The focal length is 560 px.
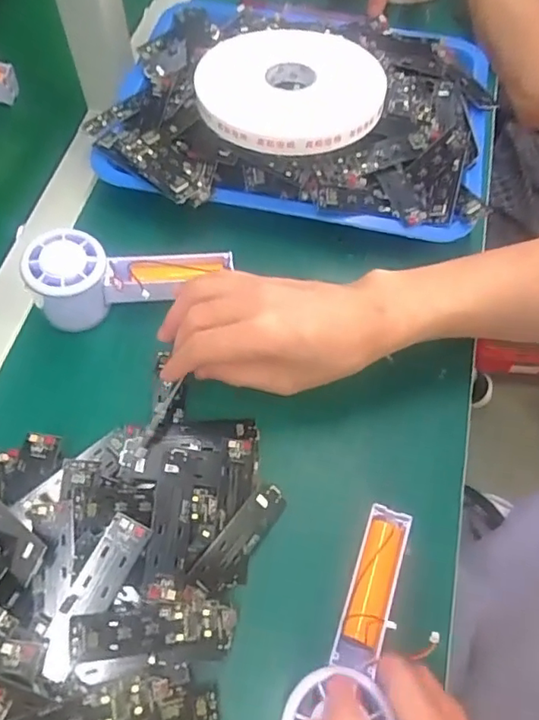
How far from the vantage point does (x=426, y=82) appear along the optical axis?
52.5cm

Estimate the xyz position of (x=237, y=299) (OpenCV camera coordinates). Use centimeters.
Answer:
(-2.0, -3.8, 35.5)

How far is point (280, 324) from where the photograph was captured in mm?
335

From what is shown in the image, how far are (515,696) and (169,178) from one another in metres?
0.43

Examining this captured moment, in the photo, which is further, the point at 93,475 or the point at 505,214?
the point at 505,214

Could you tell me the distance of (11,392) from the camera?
0.42 metres

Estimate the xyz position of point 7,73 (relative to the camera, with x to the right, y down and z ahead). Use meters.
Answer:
(-0.252, -0.276, 0.541)

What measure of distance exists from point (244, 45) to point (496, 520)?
472mm

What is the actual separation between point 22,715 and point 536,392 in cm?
104.6

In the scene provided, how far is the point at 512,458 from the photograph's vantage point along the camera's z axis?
115.4 centimetres

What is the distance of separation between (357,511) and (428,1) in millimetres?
575

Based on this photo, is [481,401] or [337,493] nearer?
[337,493]

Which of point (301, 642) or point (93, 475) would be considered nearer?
point (93, 475)

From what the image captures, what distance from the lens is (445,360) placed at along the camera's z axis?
426 mm

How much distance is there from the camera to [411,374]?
16.93 inches

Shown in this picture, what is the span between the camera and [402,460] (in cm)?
44.0

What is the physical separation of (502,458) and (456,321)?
0.89m

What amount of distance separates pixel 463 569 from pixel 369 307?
0.825ft

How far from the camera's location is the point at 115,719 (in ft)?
0.98

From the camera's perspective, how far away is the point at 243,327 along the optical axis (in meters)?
0.33

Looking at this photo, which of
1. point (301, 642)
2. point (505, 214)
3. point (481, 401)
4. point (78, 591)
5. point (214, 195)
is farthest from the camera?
point (481, 401)

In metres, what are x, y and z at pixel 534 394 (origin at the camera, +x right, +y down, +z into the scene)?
(0.518, 0.068, 1.101)

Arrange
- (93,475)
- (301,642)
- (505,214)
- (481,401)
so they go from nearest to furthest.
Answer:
1. (93,475)
2. (301,642)
3. (505,214)
4. (481,401)
